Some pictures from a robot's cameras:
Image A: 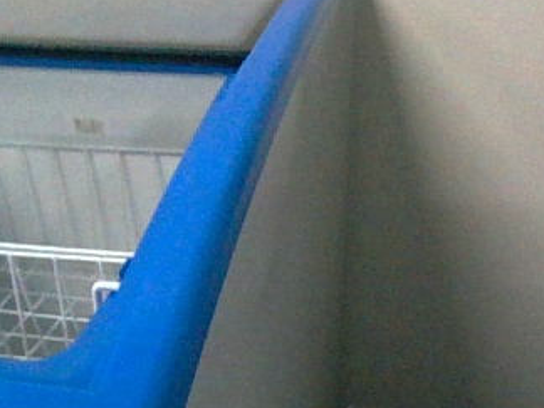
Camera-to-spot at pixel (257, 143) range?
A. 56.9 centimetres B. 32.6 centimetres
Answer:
B
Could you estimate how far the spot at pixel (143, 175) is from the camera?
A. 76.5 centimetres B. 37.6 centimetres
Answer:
A
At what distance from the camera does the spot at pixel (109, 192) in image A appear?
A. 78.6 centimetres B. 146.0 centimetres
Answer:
A
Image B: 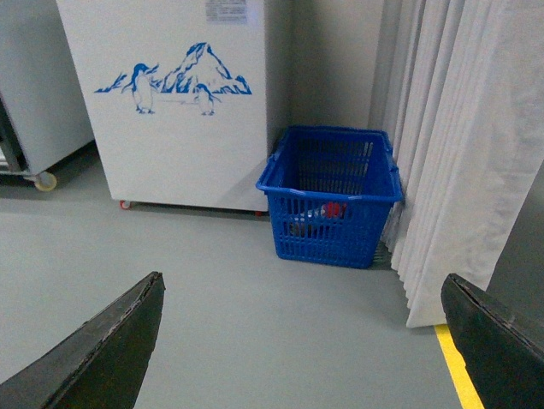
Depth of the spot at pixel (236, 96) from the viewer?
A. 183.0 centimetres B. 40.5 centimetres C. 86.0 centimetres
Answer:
C
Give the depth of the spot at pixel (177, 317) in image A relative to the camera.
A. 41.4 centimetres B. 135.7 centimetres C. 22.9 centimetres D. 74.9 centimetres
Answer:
C
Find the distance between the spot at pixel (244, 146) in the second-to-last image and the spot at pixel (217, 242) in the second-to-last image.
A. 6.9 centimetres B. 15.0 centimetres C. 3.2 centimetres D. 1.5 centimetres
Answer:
A
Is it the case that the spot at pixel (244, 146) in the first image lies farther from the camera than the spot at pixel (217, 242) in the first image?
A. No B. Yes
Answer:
B
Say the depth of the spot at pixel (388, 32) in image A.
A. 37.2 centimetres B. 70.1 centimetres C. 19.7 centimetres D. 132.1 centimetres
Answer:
B
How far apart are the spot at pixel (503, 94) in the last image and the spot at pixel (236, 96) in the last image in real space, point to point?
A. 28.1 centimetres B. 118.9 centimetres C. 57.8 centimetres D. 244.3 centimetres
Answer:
C
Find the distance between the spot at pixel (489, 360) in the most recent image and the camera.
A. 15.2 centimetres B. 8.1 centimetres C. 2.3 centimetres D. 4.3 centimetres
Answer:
B
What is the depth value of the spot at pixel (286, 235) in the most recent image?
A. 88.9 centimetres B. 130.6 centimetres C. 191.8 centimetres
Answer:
A
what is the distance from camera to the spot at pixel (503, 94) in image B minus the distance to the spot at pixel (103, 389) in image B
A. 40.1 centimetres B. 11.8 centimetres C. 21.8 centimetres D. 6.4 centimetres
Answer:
A
